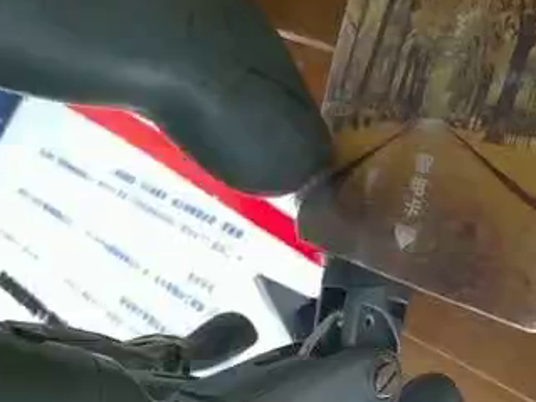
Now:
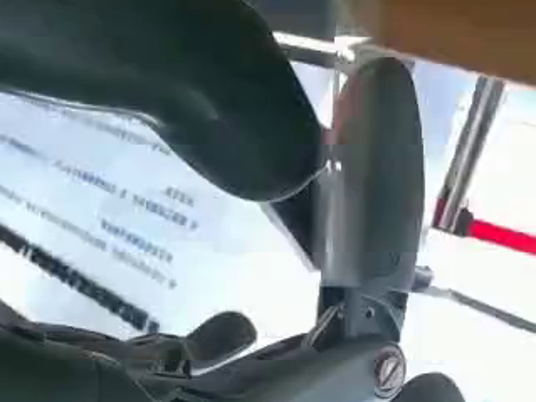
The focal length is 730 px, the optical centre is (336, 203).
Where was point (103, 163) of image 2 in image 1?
[131, 243]
